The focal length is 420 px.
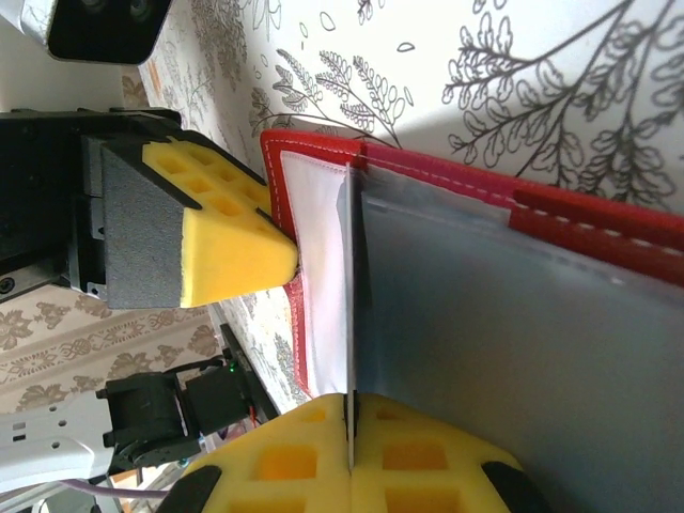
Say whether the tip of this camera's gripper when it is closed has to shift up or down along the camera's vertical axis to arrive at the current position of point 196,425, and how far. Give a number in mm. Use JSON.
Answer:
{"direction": "down", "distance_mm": 136}

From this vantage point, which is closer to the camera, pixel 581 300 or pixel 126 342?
pixel 581 300

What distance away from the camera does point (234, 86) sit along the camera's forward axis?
17.3 centimetres

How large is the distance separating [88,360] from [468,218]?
778 millimetres

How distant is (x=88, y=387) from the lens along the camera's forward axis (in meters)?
0.69

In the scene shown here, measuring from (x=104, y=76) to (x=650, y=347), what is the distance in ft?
0.64

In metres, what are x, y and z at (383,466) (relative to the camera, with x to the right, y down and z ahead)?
(0.006, 0.033, 0.064)

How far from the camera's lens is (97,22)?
0.13 meters

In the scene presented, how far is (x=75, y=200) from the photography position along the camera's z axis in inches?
5.67

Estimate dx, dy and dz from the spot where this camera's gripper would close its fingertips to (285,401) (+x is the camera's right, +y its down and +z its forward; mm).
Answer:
(-45, 72, 216)

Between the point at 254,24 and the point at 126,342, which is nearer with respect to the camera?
the point at 254,24

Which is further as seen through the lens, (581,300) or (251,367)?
(251,367)

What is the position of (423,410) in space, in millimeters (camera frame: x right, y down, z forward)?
(17, 34, 92)

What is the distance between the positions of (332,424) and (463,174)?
49 mm

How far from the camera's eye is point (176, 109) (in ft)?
1.12

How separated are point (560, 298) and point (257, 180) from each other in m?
0.13

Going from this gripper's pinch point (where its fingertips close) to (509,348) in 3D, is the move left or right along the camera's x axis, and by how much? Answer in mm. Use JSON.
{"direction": "right", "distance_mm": 24}

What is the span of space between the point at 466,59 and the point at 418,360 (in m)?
0.06

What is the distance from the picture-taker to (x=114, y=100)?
0.17 metres

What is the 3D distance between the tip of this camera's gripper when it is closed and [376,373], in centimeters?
1.5

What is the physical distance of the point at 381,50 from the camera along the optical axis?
0.08 metres

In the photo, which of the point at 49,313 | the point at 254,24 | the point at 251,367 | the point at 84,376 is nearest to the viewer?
the point at 254,24

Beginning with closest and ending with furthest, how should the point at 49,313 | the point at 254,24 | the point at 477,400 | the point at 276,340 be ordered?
the point at 477,400 < the point at 254,24 < the point at 276,340 < the point at 49,313

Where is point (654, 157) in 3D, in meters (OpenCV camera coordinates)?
(0.032, -0.010, 0.043)

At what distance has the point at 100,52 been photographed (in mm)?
135

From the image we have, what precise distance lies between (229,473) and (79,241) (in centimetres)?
12.6

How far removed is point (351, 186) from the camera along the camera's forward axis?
91 millimetres
